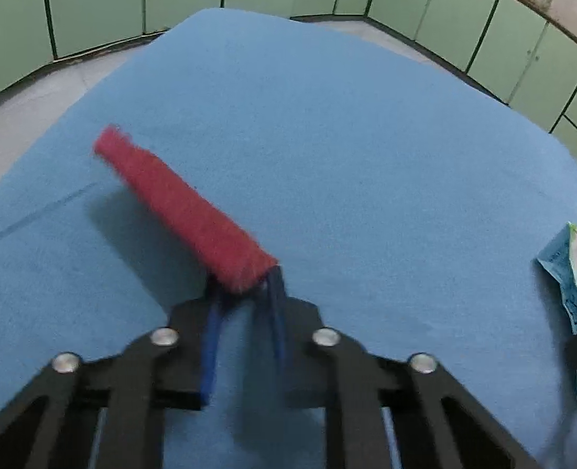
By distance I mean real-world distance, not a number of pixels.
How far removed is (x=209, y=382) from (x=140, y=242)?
0.090m

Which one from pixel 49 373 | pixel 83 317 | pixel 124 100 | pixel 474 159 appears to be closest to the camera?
pixel 49 373

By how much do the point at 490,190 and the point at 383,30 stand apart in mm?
2480

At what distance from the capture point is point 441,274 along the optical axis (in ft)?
0.547

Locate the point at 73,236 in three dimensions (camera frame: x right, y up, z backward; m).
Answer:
(-0.103, -0.003, -0.131)

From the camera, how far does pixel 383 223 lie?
178 mm

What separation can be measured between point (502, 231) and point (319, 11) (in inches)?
85.26

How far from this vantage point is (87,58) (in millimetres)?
1089

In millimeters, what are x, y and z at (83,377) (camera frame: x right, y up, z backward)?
(-48, -36, -61)

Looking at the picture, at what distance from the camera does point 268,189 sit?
0.573ft

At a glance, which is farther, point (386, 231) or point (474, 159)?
point (474, 159)

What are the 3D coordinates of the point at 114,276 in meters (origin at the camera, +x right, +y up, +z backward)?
(-0.075, -0.020, -0.126)

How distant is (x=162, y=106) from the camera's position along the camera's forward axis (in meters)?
0.199

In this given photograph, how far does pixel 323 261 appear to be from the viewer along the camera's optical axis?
0.156 m

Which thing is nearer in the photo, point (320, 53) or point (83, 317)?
point (83, 317)

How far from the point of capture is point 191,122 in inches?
7.67

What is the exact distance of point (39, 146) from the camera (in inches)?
6.12

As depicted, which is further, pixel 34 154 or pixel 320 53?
pixel 320 53

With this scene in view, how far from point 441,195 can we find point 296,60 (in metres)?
0.186

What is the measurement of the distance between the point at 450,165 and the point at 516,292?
0.112 m

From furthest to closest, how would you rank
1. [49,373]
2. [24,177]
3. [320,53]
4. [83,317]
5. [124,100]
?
[320,53] > [124,100] > [24,177] > [83,317] > [49,373]

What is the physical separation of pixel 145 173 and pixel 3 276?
92 mm

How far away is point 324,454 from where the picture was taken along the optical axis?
4.10 inches
